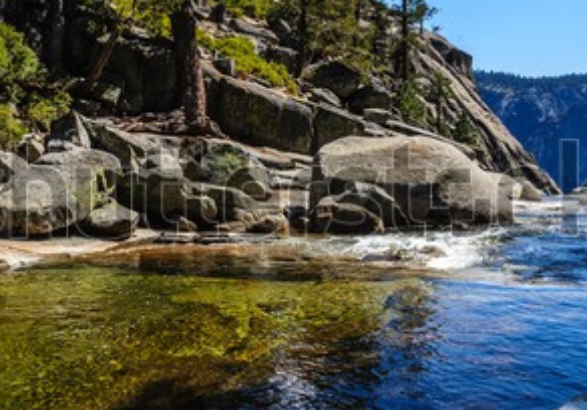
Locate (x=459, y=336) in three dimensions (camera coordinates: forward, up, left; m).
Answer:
(6.72, -1.49, -1.87)

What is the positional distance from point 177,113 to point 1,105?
6.37 metres

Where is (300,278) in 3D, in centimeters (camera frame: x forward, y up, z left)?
(967, -120, -11)

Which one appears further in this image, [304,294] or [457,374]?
[304,294]

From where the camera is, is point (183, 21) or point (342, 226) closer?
point (342, 226)

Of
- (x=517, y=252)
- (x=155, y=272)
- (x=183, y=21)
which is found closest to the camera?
(x=155, y=272)

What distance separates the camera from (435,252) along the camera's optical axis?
39.9 feet

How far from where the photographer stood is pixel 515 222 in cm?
1856

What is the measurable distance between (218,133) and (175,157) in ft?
15.1

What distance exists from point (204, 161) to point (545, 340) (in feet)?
36.5

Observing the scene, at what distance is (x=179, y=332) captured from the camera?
6.53 metres

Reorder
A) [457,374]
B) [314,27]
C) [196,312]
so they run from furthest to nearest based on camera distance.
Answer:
[314,27]
[196,312]
[457,374]

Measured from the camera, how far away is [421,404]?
4.90 metres

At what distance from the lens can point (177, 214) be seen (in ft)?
47.1

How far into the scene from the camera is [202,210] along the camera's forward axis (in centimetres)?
1435

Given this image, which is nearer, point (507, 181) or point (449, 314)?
point (449, 314)

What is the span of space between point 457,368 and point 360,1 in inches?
1630

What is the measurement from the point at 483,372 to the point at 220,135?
1626cm

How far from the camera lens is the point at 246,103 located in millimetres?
23677

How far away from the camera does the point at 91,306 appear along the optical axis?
732cm

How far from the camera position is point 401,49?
49685 millimetres

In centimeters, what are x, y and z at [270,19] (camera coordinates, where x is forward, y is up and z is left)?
(4359, 1365, 173)

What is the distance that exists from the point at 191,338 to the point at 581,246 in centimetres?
1095
